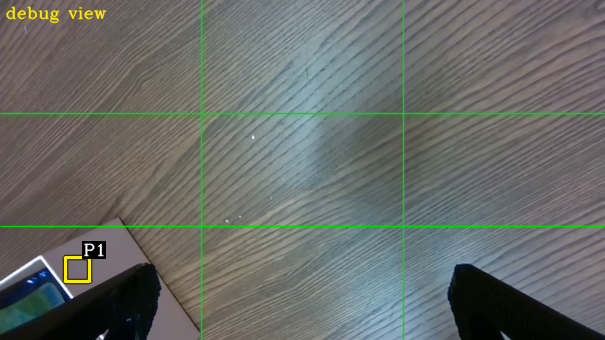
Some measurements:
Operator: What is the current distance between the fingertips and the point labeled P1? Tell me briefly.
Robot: 319 mm, roughly.
